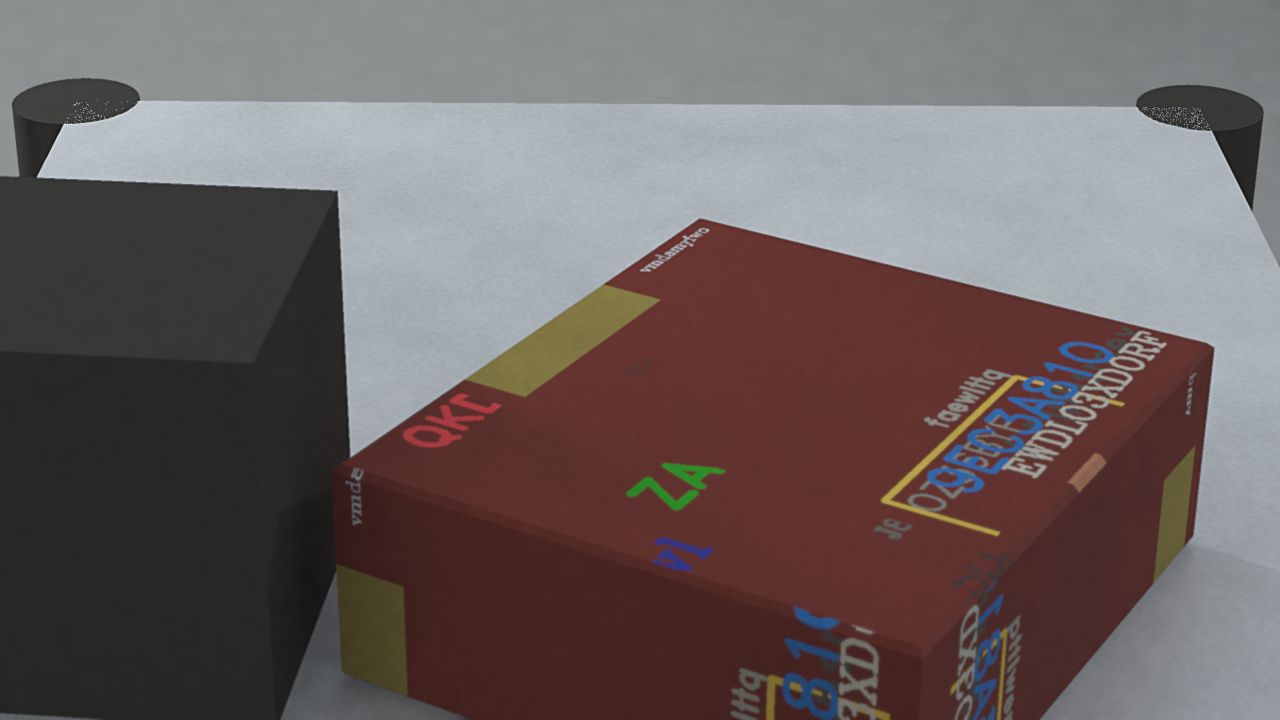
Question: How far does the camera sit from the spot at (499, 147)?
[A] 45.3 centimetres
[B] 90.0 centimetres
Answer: A

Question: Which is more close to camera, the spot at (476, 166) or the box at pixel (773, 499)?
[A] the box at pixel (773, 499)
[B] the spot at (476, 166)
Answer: A

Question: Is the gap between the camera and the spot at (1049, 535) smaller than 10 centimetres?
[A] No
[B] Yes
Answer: A

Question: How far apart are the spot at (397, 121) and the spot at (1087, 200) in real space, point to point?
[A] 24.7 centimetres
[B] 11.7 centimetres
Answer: B

